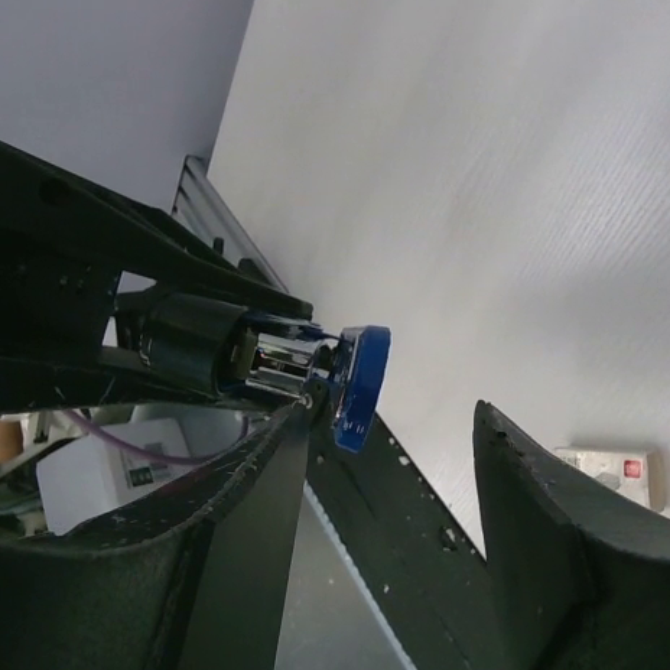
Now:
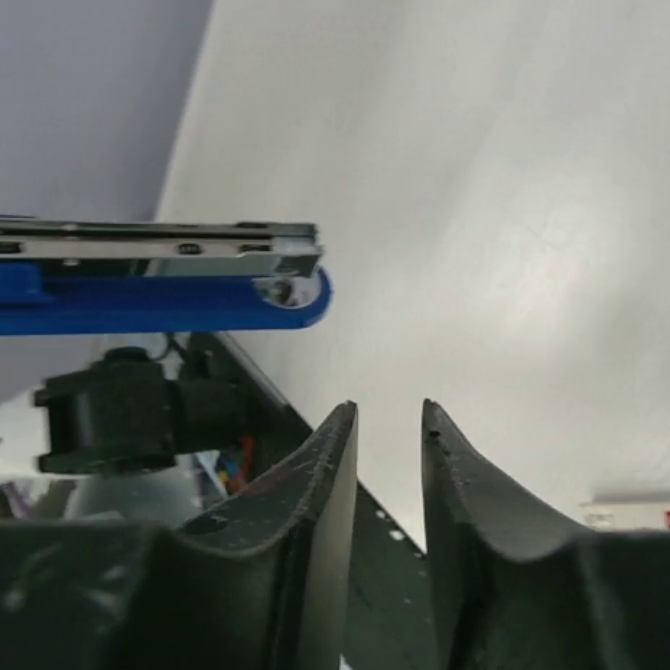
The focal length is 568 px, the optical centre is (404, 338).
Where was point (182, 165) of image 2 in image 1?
[236, 106]
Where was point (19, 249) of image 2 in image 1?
moved
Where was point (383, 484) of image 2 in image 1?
[394, 415]
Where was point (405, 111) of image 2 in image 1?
[433, 69]
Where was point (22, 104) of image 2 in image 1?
[92, 45]
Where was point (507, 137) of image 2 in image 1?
[523, 102]
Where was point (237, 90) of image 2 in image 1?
[286, 35]
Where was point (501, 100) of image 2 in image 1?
[520, 64]
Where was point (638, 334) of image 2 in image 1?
[620, 299]
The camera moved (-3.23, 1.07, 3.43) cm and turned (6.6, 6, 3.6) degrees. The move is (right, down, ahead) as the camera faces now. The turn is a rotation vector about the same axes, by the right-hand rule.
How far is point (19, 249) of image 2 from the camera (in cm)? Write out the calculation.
Same point in image 1: it moved, so can't triangulate
Depth ≈ 18.1 cm
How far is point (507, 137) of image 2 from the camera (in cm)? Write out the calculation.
Same point in image 1: (523, 102)
Lens distortion: small
Without the rotation = (523, 102) rotated by (-6.6, -6, -3.6) degrees = (446, 174)
Parallax in x = 446 − 507 = -61 px
Pixels from centre = 446 − 404 = 42 px
Depth = (focal length × move right − pixels from centre × move ahead) / parallax = (568 × (-3.23) − 42 × 3.43) / (-61) = (-1834.64 − 144.06) / (-61) = -1978.7 / (-61) = 32.4 cm
